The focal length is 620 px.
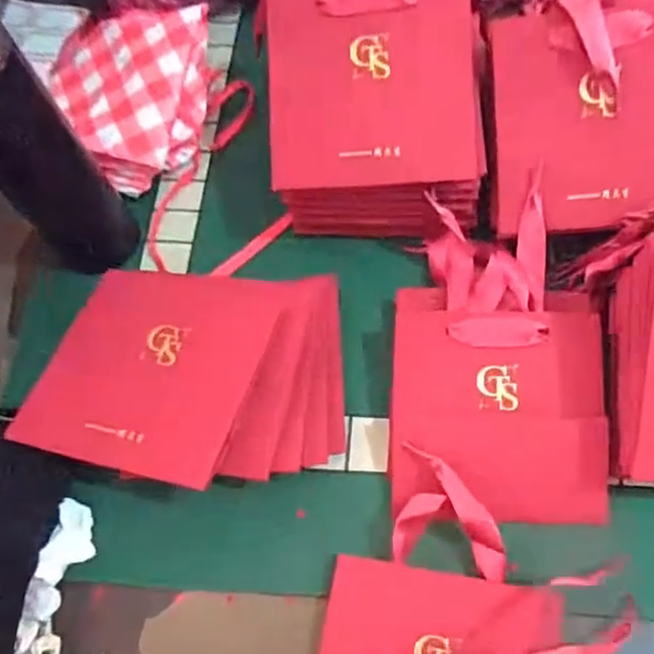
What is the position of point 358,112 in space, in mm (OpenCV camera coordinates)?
(23, -146, 443)

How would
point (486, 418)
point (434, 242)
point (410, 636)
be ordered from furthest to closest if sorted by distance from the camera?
point (434, 242)
point (486, 418)
point (410, 636)

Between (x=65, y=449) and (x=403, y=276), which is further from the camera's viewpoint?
(x=403, y=276)

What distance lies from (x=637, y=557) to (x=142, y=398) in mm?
347

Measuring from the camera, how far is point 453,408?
16.10 inches

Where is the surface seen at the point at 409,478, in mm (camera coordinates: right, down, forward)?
(55, 101, 402)

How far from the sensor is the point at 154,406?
404mm

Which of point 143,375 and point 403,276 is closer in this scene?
point 143,375

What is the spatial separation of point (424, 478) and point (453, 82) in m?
0.27

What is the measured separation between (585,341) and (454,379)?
0.09 metres

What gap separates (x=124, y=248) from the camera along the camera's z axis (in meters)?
0.52

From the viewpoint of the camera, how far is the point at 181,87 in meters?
0.54

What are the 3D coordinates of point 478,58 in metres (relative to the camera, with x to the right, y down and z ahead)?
(0.107, -0.187, 0.446)

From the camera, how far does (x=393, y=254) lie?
19.78 inches

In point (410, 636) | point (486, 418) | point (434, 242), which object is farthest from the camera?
point (434, 242)

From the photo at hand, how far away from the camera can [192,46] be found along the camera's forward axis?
0.55 meters

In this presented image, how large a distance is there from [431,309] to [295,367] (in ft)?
0.34

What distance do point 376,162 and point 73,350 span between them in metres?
0.24

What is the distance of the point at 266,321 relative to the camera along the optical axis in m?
0.42

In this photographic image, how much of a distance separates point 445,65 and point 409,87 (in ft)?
0.09

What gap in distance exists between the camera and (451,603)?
0.36m

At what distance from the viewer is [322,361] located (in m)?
0.44

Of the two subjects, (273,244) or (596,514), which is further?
(273,244)
